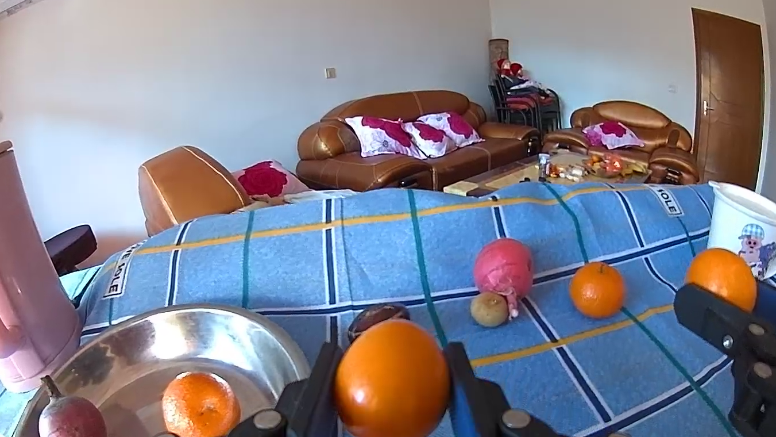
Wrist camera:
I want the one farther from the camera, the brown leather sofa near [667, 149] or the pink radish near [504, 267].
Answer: the brown leather sofa
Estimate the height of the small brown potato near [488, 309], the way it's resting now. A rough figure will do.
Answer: 0.02 m
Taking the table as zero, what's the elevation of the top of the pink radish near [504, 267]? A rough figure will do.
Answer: 0.05 m
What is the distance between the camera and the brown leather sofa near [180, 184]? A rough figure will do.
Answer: 1.06 m
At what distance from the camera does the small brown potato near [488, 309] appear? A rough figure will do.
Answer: 0.24 m
